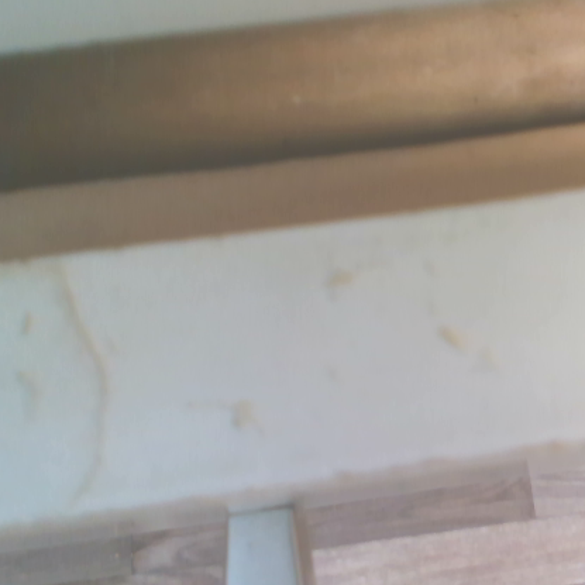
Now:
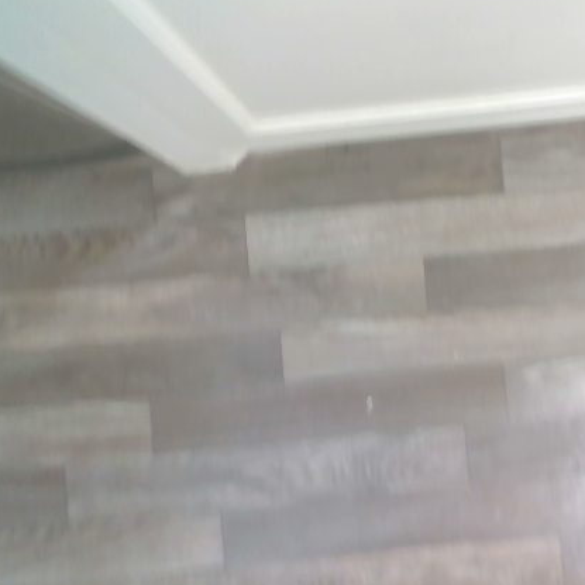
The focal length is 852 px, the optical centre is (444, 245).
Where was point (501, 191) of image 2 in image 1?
[531, 515]
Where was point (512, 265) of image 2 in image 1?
out of view
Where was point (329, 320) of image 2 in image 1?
out of view
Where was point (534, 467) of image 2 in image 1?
out of view
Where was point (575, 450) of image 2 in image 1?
out of view
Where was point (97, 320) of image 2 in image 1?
out of view
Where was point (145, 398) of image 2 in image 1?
out of view
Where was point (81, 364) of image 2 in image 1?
out of view
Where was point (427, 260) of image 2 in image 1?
out of view
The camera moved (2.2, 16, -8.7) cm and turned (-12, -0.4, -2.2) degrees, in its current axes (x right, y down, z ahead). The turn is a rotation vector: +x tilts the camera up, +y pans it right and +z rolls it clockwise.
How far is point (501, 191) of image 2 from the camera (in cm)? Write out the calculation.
Match in image 1: (531, 515)
Lens distortion: small
Corrected for the turn = (531, 515) rotated by (12, 0.4, 2.2) degrees = (527, 332)
Disparity in y = 332 - 191 = 141 px
Pixels from centre = 332 - 245 = 87 px
Depth = (focal length * move down - pixels from centre * move ahead) / disparity = (852 * 16 - 87 * (-8.7)) / 141 = (13632 - (-756.9)) / 141 = 14388.9 / 141 = 102.0 cm
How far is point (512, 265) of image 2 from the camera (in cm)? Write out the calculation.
Match in image 1: out of view, so can't triangulate
Depth ≈ 102.5 cm
